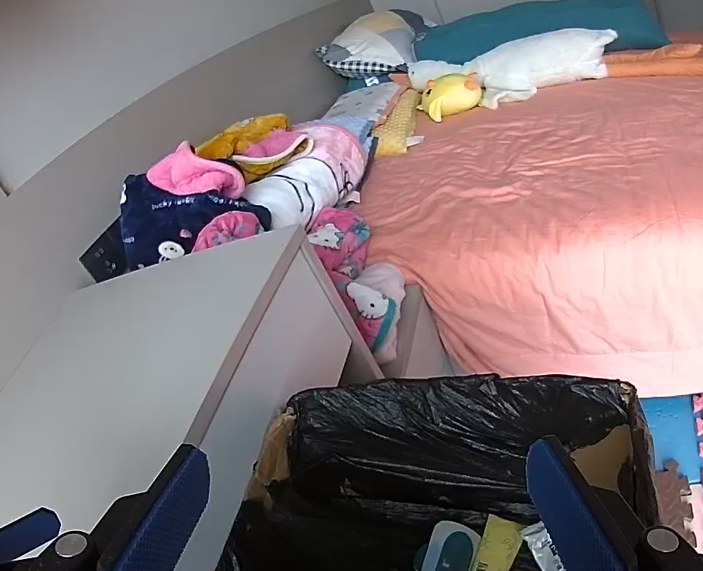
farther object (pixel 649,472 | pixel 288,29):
pixel 288,29
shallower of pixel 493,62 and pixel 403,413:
pixel 403,413
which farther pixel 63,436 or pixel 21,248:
pixel 21,248
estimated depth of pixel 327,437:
436 millimetres
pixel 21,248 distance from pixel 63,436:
427 millimetres
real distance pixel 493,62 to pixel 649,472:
1488 millimetres
